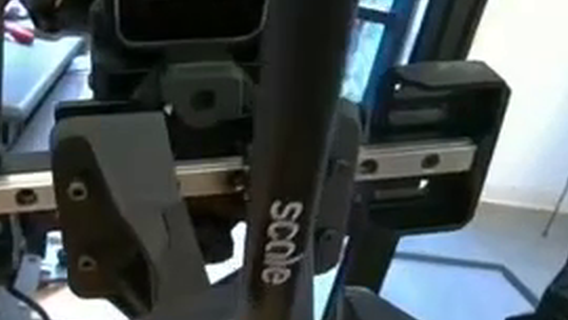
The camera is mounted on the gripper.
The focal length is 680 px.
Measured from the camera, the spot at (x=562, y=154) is 3.554 meters away.
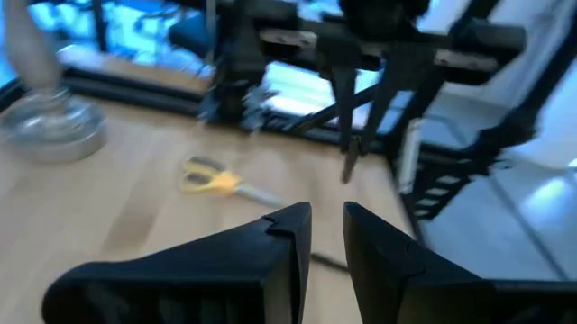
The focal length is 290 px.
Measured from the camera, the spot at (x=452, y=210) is 1.927 meters away.
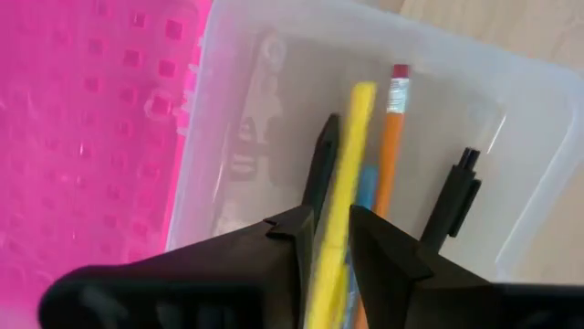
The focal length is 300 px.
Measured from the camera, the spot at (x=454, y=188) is 0.134 meters away.
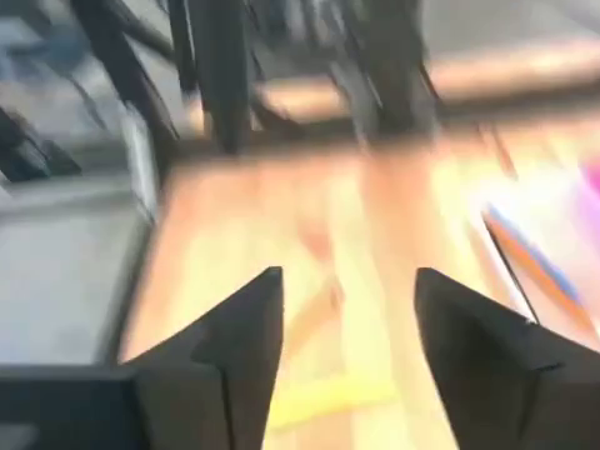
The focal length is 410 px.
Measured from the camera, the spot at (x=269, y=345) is 0.093 meters away.
